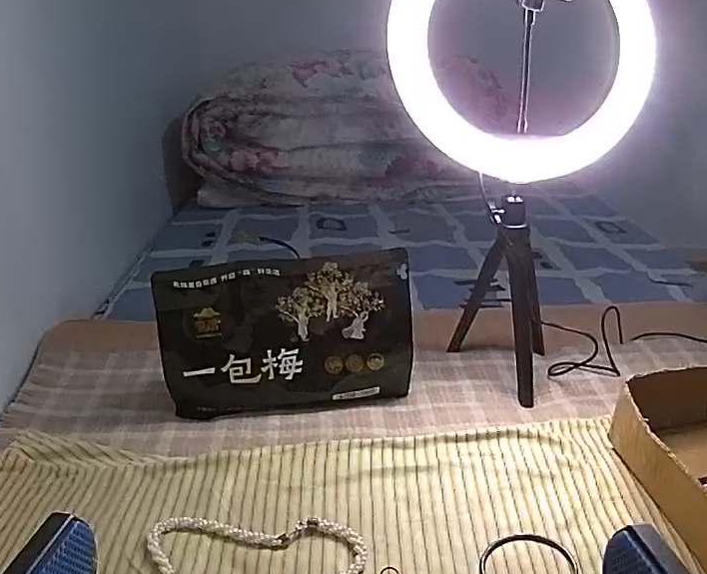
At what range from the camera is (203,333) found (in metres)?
0.55

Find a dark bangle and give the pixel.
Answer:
[529, 571]

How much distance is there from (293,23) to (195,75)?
334 millimetres

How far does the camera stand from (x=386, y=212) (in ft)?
4.22

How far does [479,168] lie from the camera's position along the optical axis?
556 mm

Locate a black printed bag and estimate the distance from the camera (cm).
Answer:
(286, 333), 56.7 cm

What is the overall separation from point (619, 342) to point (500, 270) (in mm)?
291

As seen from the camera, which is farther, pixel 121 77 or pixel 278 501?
pixel 121 77

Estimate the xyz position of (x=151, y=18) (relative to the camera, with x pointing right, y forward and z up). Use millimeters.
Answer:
(-411, 1144, 564)

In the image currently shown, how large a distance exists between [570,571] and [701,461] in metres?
0.19

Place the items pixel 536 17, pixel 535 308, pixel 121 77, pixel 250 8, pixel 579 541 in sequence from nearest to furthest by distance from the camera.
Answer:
pixel 579 541 < pixel 536 17 < pixel 535 308 < pixel 121 77 < pixel 250 8

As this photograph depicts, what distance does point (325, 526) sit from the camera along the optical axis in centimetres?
43.1

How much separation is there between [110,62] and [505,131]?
2.339 ft

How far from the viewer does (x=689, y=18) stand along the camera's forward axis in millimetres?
1686

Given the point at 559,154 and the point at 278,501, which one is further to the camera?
the point at 559,154

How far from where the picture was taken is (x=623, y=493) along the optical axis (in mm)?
455

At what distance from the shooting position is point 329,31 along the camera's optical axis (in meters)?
1.68

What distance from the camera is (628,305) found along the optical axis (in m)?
0.81

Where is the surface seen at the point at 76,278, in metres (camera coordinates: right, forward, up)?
(-0.389, 0.808, 0.019)

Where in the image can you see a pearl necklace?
(240,568)

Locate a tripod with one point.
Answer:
[521, 49]
